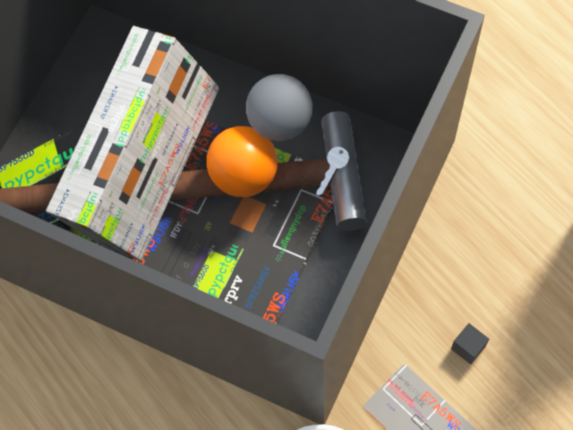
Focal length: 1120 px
Does the block located at <469, 343> fall at a range of less than 30 in from the camera? Answer in JSON.
=> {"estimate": false}
In this picture, how far from the camera is the box located at <134, 144>? Measure in inches. Answer in JSON.
=> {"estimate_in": 35.4}
Report the depth value at the key located at <335, 164>. Measure in inches. Answer in JSON.
=> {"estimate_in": 39.8}
How far away does the ball located at <278, 107> sit from the point where this was shot? Measure in inches. Answer in JSON.
=> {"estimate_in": 36.7}
In this picture, how far from the camera is the spot at <403, 143>? Measure in inches. Answer in JSON.
=> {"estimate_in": 42.0}
Next, the distance between the block located at <469, 343> and the key located at <335, 164>. Measure in inches. Answer in JSON.
=> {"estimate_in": 7.8}
Work out how far the spot at <216, 336> is from the camera's viewpoint. Measure in inches. Answer in JSON.
=> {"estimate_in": 33.4}
